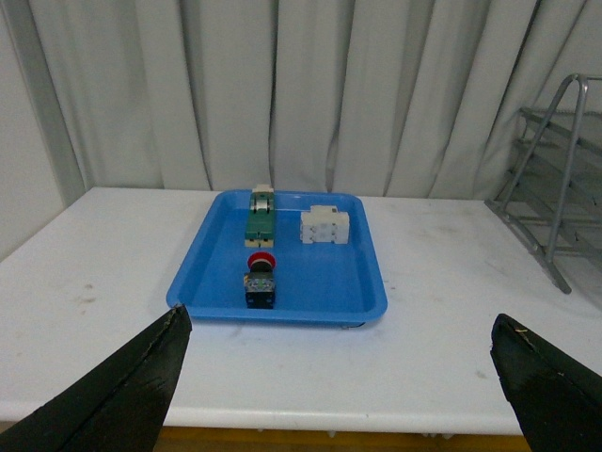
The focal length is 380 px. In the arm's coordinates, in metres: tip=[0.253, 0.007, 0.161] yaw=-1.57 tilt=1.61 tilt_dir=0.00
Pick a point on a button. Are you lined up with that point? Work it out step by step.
Button: pixel (261, 279)
Spot straight below the gripper: below the picture
Gap right in the picture ≈ -0.049 m
Gap up in the picture ≈ 0.308 m
Picture right, in the arm's axes = (cos(yaw), sin(yaw)) = (cos(-1.57), sin(-1.57)) = (0.001, -1.000)
Picture up, in the arm's axes = (-sin(yaw), cos(yaw)) = (1.000, 0.001)
Move = gap right · picture right + gap up · picture up = -0.049 · (0.001, -1.000) + 0.308 · (1.000, 0.001) = (0.308, 0.049) m
Goal = tip + move = (0.253, 0.007) + (0.308, 0.049) = (0.561, 0.056) m
Distance to move = √(0.308² + 0.049²) = 0.312 m
Lined up (within 0.02 m)? 0.312 ≥ 0.02, so no
